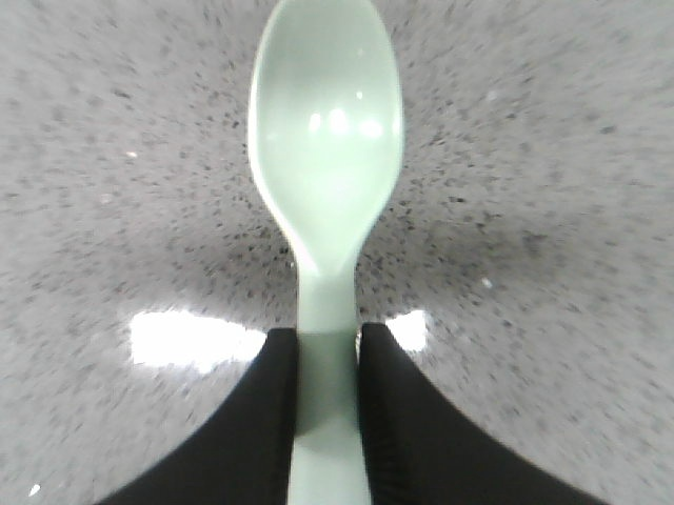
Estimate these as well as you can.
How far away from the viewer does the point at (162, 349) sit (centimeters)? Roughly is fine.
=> I'd say 20 centimeters.
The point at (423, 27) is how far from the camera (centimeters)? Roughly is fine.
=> I'd say 19 centimeters.
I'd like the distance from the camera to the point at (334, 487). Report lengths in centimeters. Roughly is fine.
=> It's roughly 11 centimeters from the lens.
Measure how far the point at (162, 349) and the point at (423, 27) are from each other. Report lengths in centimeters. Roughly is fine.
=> About 15 centimeters.
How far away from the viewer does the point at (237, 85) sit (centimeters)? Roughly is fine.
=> 19 centimeters, roughly.
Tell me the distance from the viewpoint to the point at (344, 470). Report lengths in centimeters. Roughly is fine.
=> I'd say 11 centimeters.
